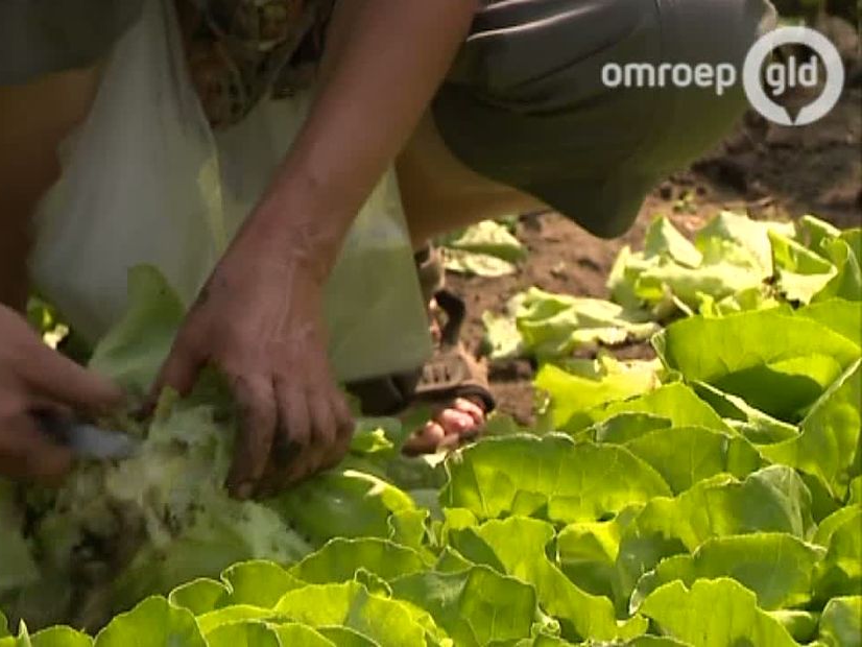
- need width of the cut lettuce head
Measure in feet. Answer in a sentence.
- I'd put it at 0.7 feet.
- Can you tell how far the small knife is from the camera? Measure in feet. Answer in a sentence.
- It's 6.4 feet away.
